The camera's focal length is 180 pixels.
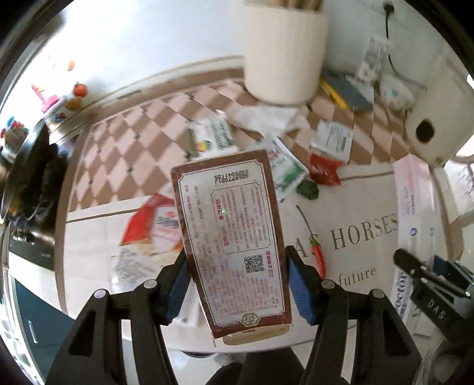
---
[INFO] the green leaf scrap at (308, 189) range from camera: 28 cm.
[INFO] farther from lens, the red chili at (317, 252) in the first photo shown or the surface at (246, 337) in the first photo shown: The red chili at (317, 252) in the first photo shown.
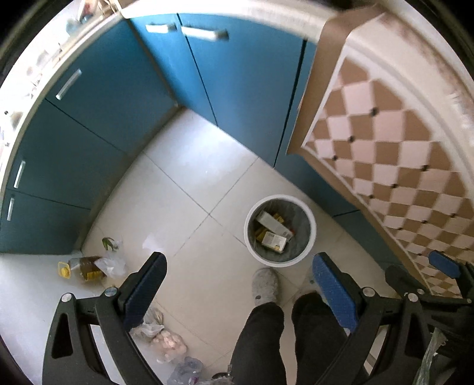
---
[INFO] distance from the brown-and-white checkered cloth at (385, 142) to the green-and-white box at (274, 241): 55 cm.
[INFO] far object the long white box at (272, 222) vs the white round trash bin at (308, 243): The long white box.
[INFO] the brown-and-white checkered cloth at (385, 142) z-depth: 20 cm.
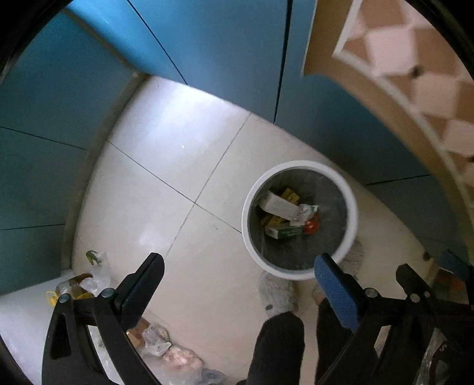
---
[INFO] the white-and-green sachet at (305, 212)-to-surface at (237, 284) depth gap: 15 cm.
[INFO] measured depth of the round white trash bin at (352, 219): 33 cm.
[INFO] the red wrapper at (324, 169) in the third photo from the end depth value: 28 cm.
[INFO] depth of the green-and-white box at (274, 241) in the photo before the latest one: 69 cm.
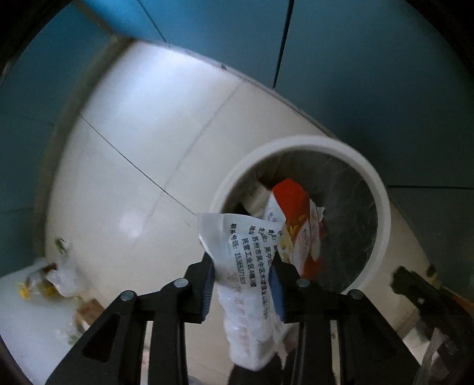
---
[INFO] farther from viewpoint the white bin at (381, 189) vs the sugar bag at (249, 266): The white bin.
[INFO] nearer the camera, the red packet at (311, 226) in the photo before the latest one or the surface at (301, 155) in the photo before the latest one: The red packet at (311, 226) in the photo before the latest one.
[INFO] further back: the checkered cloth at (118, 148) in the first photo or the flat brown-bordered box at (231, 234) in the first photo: The checkered cloth.
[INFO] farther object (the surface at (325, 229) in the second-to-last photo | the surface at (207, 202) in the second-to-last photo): The surface at (207, 202) in the second-to-last photo.
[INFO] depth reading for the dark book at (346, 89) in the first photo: 34 cm.
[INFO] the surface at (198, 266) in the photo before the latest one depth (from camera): 63 cm.
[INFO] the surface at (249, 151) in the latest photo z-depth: 42 cm.
